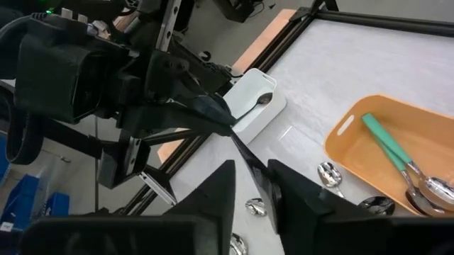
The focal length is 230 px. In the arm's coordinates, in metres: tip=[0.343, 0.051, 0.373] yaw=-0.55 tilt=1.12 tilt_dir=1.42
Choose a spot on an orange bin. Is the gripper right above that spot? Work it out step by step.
Orange bin: at (420, 127)
Spot straight below the gripper: (390, 253)
Gap right in the picture ≈ 0.112 m
Gap up in the picture ≈ 0.175 m
Picture right, in the arm's axes = (cos(yaw), sin(yaw)) = (cos(-0.55), sin(-0.55)) = (0.853, -0.523)
Picture up, in the arm's axes = (-sin(yaw), cos(yaw)) = (0.523, 0.853)
Move = gap right × picture right + gap up × picture up = 0.112 × (0.853, -0.523) + 0.175 × (0.523, 0.853) = (0.187, 0.091) m
Target = tip + move = (0.343, 0.051) + (0.187, 0.091) = (0.530, 0.142) m
Length of the move = √(0.187² + 0.091²) = 0.208 m
Lined up (within 0.02 m)? 0.208 ≥ 0.02, so no
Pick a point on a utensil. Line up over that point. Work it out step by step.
Utensil: at (330, 176)
Spot straight below the gripper: (390, 253)
Gap right in the picture ≈ -0.052 m
Gap up in the picture ≈ 0.140 m
Picture right, in the arm's axes = (cos(yaw), sin(yaw)) = (cos(-0.55), sin(-0.55)) = (0.853, -0.523)
Picture up, in the arm's axes = (-sin(yaw), cos(yaw)) = (0.523, 0.853)
Move = gap right × picture right + gap up × picture up = -0.052 × (0.853, -0.523) + 0.140 × (0.523, 0.853) = (0.029, 0.147) m
Target = tip + move = (0.343, 0.051) + (0.029, 0.147) = (0.372, 0.198) m
Length of the move = √(0.029² + 0.147²) = 0.150 m
Already lined up (within 0.02 m)? 0.150 ≥ 0.02, so no
